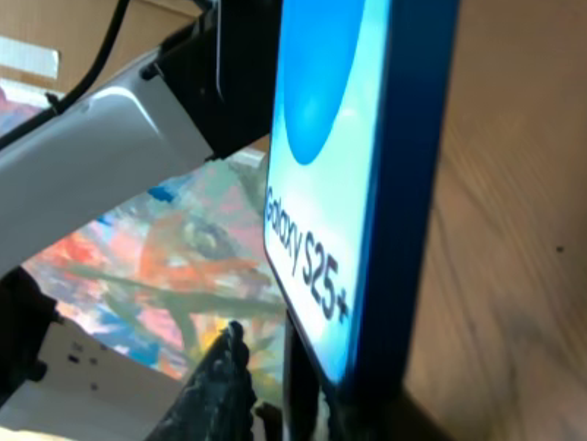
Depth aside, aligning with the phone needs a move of 12 millimetres right and 56 millimetres up.
